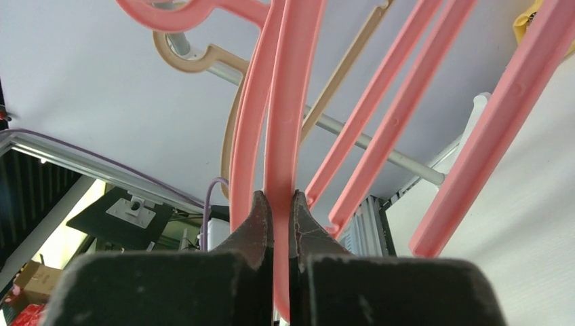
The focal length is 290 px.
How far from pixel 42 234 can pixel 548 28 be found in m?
4.848

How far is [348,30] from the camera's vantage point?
538mm

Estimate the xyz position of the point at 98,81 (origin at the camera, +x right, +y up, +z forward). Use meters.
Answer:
(-0.419, 0.185, 0.650)

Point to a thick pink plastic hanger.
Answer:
[285,122]

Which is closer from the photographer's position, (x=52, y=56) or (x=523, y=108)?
(x=523, y=108)

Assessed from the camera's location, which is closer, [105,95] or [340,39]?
[340,39]

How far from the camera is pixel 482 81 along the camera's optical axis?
1.898 ft

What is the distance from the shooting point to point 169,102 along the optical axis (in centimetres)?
67.1

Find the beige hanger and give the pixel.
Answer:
[203, 61]

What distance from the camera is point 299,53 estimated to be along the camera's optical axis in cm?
11.6

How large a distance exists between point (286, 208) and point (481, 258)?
1.569 feet

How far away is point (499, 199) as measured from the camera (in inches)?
18.46

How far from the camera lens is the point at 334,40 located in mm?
550

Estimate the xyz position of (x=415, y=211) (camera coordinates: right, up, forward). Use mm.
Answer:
(280, -103, 633)

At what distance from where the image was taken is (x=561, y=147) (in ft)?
1.366

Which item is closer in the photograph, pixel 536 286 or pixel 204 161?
pixel 536 286

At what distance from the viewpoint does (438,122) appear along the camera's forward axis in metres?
0.647

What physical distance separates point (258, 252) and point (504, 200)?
20.65 inches

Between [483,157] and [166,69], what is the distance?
629mm
